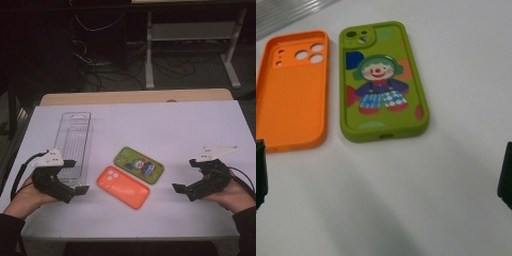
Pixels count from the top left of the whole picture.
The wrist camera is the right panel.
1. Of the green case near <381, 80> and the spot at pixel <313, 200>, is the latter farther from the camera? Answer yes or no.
No.
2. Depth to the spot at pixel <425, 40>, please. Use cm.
27.3
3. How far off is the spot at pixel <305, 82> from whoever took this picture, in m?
0.242
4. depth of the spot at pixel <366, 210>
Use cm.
16.9
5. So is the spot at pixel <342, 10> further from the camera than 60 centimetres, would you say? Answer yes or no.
No.
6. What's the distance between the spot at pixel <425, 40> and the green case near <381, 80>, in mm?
86
